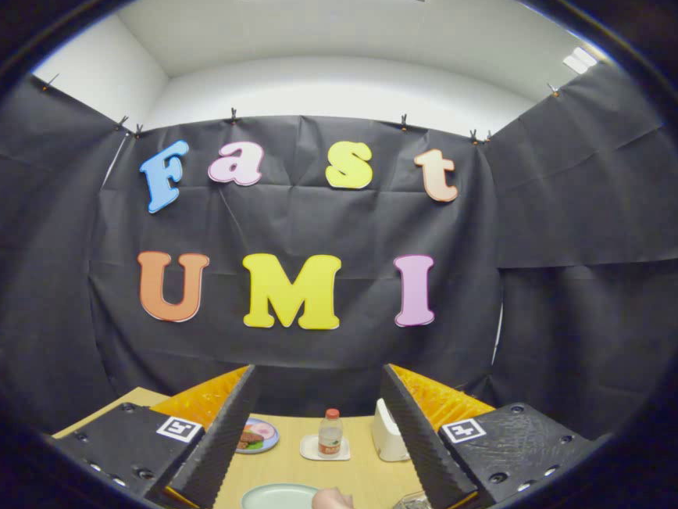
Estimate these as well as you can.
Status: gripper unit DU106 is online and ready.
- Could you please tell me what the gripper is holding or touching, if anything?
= Nothing; the jaws are open
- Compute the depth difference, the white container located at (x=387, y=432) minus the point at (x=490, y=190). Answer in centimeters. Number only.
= -51.5
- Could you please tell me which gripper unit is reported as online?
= DU106
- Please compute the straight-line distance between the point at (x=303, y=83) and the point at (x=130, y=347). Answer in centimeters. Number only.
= 174.1
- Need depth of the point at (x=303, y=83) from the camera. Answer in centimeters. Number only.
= 108.4
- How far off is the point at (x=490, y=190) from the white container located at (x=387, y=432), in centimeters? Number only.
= 114.6
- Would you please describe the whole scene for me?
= A two-jawed gripper with black and orange fingers is open above a light wooden table with plates, a small bottle with a red cap and a white object on it. Behind the table, black cloth hangs in front of white walls. Large colourful letters on the cloth spell "Fast UMI".
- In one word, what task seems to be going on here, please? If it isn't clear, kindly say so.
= Unclear
